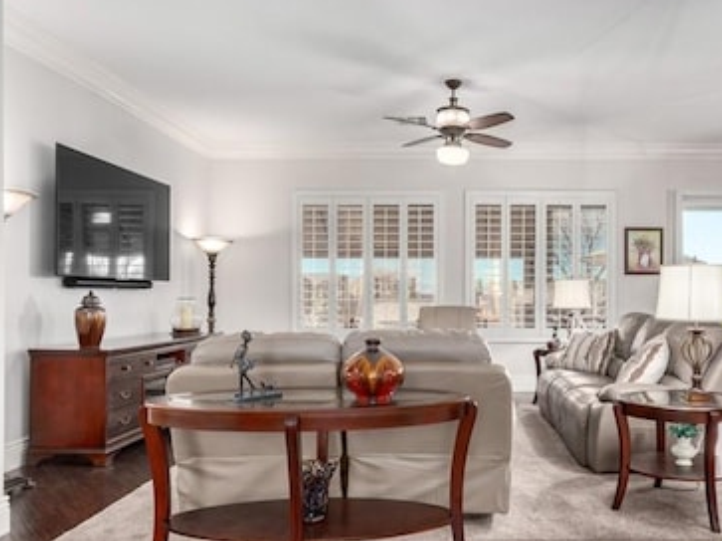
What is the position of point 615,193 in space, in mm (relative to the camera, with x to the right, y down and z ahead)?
(2999, -902, 7168)

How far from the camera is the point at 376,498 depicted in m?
2.90

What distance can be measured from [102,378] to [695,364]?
366cm

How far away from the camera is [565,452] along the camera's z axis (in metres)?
4.27

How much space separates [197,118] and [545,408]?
4.41 metres

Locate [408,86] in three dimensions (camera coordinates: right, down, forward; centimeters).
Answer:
(42, -153, 536)

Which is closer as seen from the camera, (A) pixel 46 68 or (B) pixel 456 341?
(B) pixel 456 341

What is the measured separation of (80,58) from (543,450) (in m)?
4.43

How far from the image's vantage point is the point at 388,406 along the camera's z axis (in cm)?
232

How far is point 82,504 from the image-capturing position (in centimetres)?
367

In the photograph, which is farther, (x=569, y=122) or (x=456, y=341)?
(x=569, y=122)

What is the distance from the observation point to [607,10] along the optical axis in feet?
12.4

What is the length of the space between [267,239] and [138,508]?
4.56 m

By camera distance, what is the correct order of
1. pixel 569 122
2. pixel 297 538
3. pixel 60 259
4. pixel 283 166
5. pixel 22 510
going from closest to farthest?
pixel 297 538
pixel 22 510
pixel 60 259
pixel 569 122
pixel 283 166

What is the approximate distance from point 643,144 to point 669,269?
4.42 metres

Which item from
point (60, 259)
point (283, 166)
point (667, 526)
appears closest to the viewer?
point (667, 526)

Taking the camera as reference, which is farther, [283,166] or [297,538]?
[283,166]

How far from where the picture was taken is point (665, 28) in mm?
3983

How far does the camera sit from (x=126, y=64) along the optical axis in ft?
17.1

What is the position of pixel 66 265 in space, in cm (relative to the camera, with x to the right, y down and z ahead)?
(-207, -3, 494)

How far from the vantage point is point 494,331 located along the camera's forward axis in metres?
7.34

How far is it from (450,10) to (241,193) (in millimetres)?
4433

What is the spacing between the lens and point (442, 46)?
4470mm
